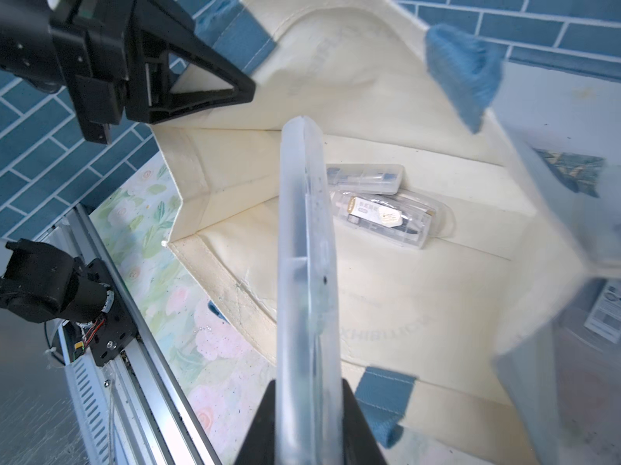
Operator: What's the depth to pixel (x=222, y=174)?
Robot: 25.3 cm.
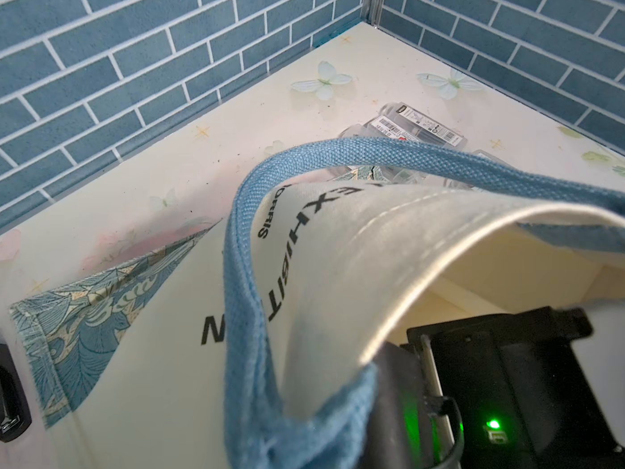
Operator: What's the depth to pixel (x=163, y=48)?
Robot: 45.6 cm.
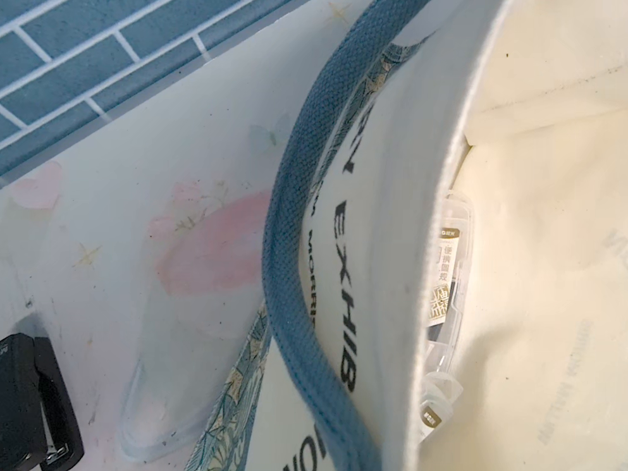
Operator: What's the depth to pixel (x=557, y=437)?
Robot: 22.4 cm.
